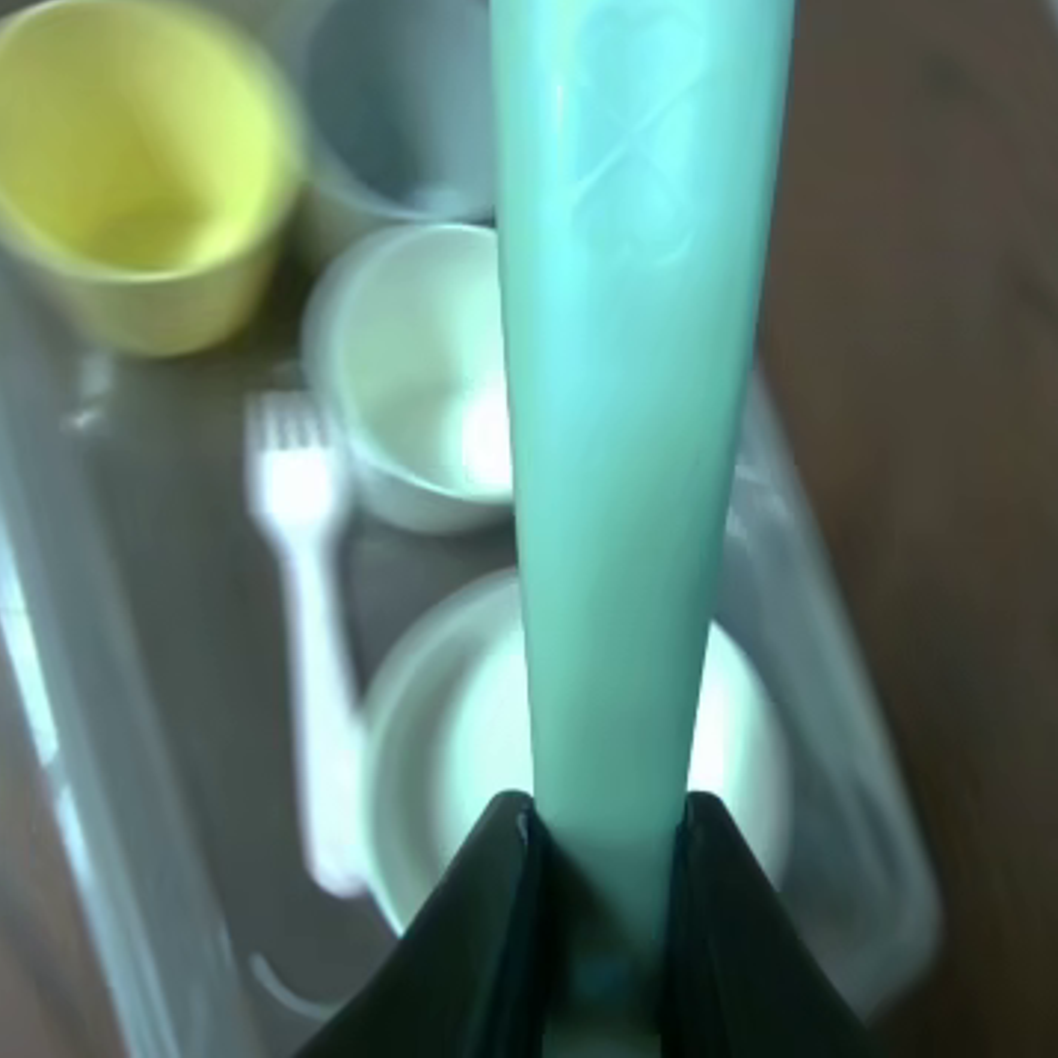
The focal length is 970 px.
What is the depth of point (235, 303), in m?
0.28
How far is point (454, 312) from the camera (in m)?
0.27
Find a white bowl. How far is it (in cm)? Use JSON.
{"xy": [404, 348], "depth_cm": 27.1}
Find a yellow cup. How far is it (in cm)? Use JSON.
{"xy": [120, 122], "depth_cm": 25.8}
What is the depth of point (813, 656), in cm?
36.2
